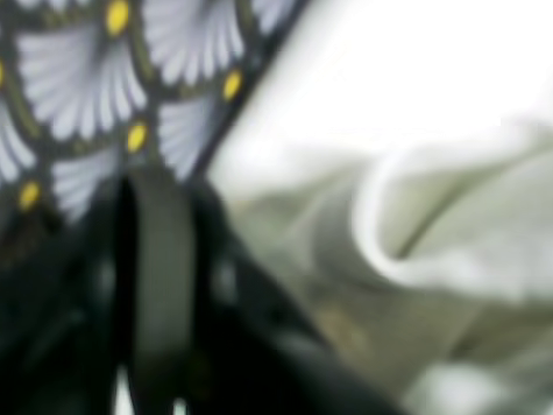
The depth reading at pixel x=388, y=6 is 163 millimetres.
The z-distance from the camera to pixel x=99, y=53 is 119 millimetres.
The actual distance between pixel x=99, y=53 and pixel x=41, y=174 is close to 26 millimetres.
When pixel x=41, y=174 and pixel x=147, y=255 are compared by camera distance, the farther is pixel x=41, y=174.
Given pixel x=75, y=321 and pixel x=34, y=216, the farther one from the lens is pixel x=34, y=216.
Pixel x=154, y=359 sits 92 millimetres from the camera.
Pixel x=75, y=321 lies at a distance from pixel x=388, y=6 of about 114 millimetres.
